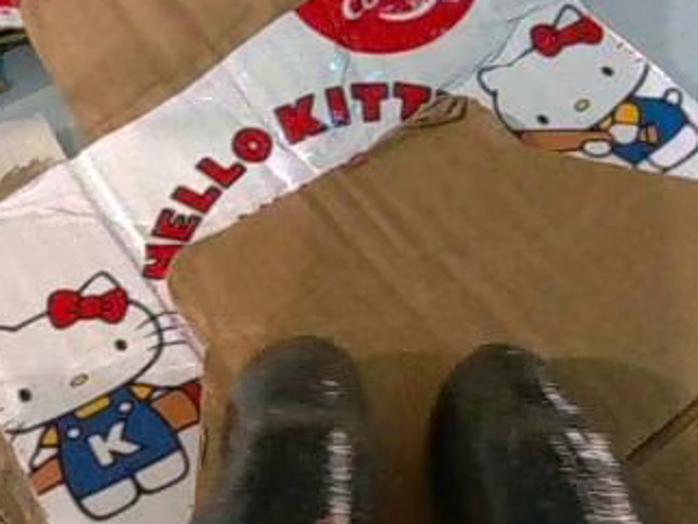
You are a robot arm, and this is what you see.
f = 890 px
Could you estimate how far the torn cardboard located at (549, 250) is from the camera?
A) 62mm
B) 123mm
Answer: B
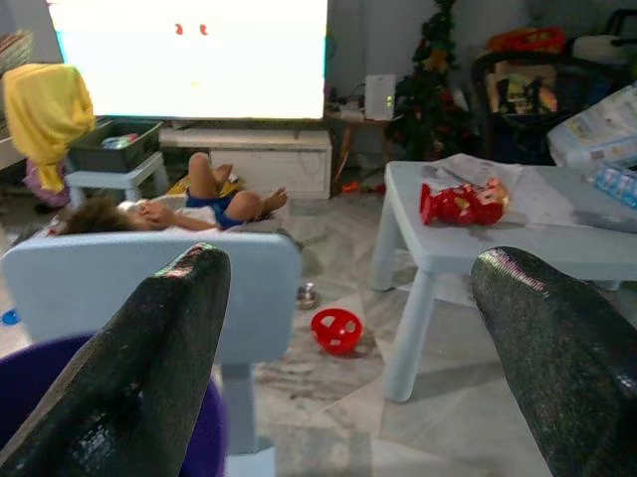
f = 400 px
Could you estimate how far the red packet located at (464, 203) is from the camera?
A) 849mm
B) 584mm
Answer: A
